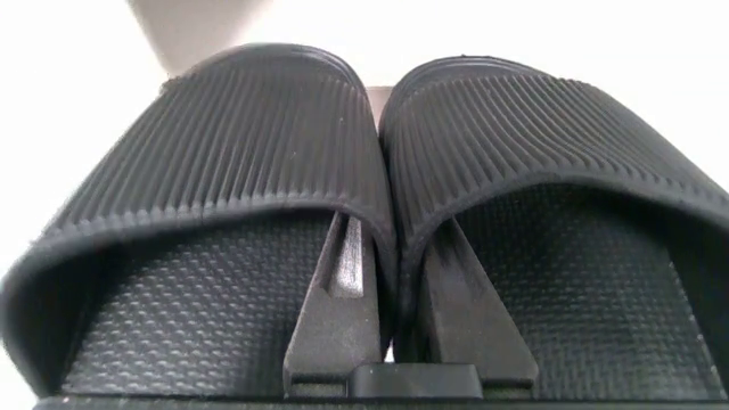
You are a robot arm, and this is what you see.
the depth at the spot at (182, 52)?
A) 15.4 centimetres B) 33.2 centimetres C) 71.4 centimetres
B) 33.2 centimetres
